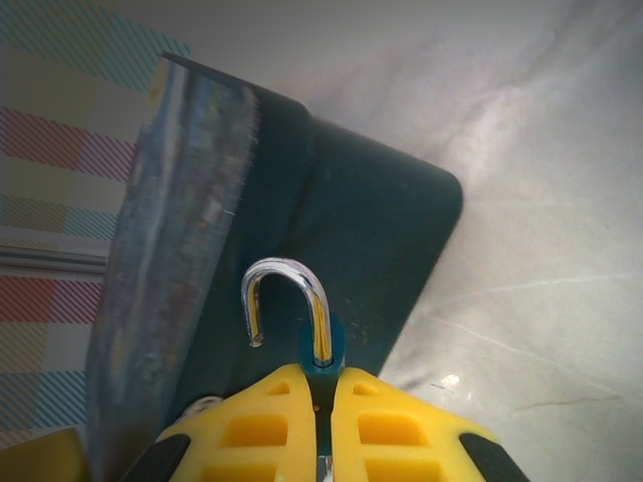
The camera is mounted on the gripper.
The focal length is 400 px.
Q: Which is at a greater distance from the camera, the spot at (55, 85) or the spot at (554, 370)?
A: The spot at (55, 85).
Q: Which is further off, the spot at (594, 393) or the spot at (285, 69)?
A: The spot at (285, 69).
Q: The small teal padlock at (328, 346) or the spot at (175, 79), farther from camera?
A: The spot at (175, 79).
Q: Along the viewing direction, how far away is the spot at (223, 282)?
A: 9.1 cm.
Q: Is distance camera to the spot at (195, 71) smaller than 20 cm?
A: Yes.
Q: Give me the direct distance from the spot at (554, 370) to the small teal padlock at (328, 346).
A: 5.7 cm.
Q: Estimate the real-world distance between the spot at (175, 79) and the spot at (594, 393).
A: 15.0 cm.
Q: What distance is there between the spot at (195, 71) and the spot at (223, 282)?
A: 6.6 cm.
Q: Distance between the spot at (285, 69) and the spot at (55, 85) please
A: 37.7 cm.
